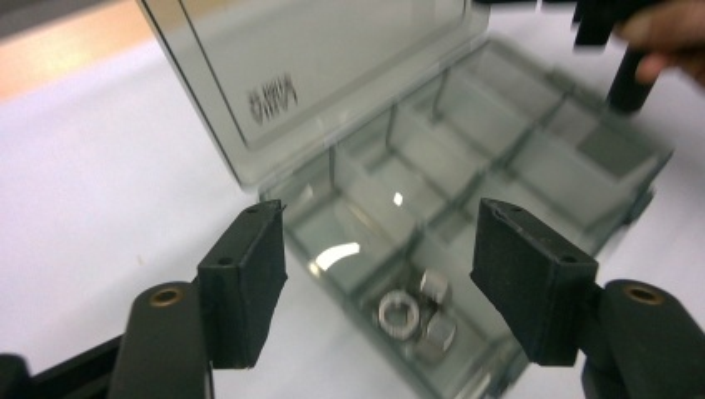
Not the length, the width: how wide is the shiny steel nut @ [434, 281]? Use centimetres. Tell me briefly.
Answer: The shiny steel nut @ [434, 281] is roughly 1.4 centimeters across.
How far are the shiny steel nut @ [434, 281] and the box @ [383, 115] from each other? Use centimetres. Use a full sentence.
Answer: The direct distance between the shiny steel nut @ [434, 281] and the box @ [383, 115] works out to 9.8 centimeters.
